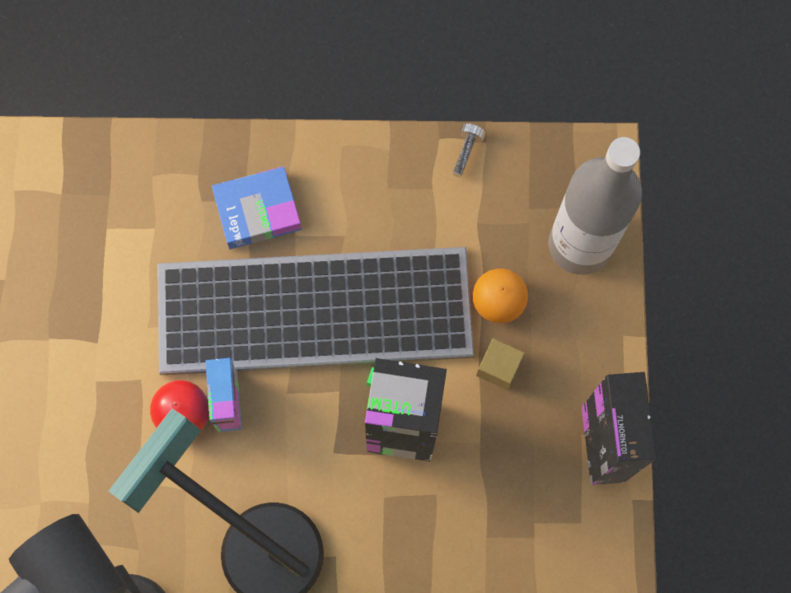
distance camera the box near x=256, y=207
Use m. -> 1.60 meters.
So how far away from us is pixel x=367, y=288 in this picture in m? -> 1.59 meters.
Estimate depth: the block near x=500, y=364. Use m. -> 1.54 meters.
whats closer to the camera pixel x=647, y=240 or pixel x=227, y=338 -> Pixel x=227, y=338.
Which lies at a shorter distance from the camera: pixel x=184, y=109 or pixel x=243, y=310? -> Pixel x=243, y=310.
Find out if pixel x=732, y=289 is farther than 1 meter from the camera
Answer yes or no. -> Yes.
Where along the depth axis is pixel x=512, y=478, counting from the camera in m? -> 1.55 meters.
